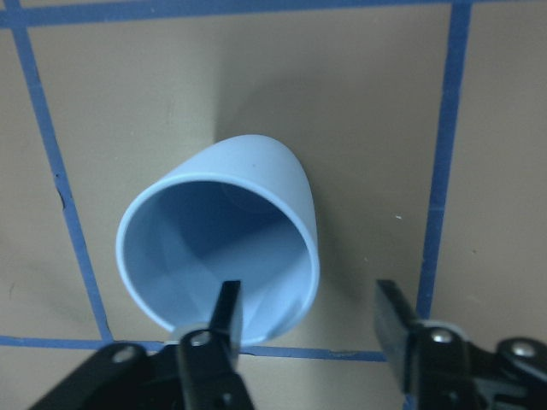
Lining up the fingers on the cup means moving them 4 cm left and 1 cm up.
The camera is separated from the cup by 25 cm.
